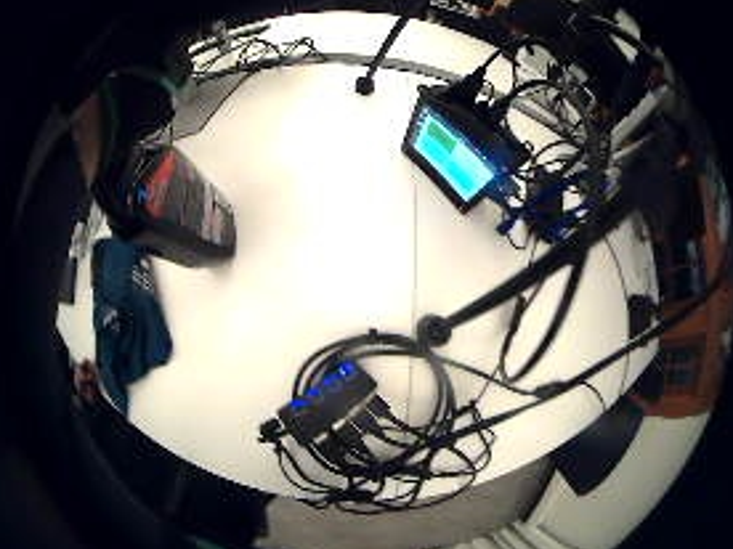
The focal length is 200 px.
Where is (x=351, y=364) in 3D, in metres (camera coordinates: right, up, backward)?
(-0.014, -0.083, -0.174)

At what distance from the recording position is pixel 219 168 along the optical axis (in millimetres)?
253

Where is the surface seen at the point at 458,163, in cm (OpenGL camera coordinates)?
(9.0, 11.1, -17.1)

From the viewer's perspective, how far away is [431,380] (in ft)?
0.628

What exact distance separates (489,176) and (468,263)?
0.104m

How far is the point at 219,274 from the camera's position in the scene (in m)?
0.225

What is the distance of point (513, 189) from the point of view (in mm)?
195

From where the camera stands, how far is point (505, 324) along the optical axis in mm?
199

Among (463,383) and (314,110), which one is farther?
(314,110)

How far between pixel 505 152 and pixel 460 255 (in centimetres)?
12.8

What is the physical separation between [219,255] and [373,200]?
0.622ft

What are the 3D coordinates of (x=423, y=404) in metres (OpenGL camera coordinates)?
(0.061, -0.141, -0.187)

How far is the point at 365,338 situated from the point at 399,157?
0.242 m

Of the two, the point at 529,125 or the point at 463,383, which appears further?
the point at 529,125

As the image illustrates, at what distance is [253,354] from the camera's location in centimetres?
20.0

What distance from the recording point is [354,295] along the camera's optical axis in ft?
0.711

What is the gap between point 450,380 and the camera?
18.3cm

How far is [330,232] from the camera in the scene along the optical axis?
233 mm

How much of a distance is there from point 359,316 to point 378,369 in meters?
0.060

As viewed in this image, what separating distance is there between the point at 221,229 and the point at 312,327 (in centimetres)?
14.6

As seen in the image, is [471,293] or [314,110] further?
[314,110]
